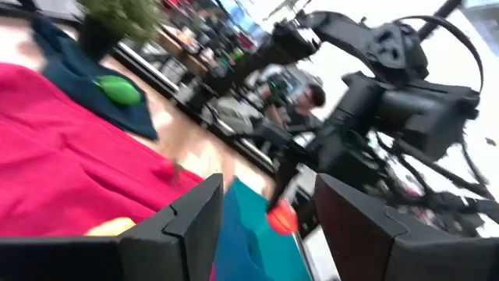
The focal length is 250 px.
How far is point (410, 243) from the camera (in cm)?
5.5
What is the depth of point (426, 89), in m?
0.26
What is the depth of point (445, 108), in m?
0.23
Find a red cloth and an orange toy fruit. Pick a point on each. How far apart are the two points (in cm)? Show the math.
Red cloth: pixel (83, 178), depth: about 27.4 cm
Orange toy fruit: pixel (281, 217), depth: about 31.8 cm
Offset across the image: about 22.8 cm
Depth offset = 31.8 - 27.4 = 4.4 cm
Distance = sqrt(offset across the image^2 + depth offset^2) = sqrt(22.8^2 + 4.4^2) = 23.2 cm
